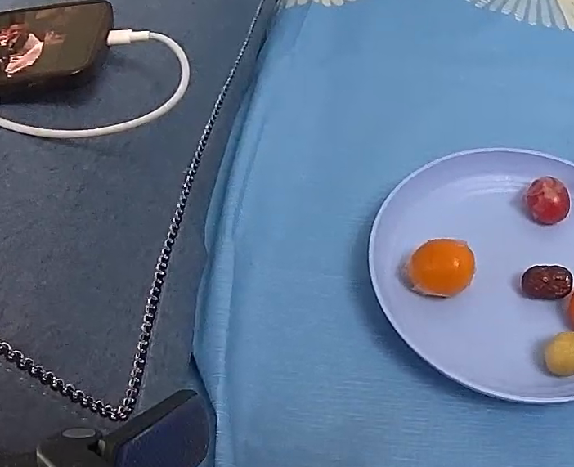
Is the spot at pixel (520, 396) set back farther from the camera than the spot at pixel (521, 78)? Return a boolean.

False

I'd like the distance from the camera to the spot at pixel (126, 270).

30.6 cm.

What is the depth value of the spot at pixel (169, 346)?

32.1 cm.

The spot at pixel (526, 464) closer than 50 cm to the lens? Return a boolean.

True

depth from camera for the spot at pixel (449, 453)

29.9 cm.

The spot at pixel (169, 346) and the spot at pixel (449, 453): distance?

16.0 cm.

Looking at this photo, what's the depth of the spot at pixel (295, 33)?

55.8 cm.

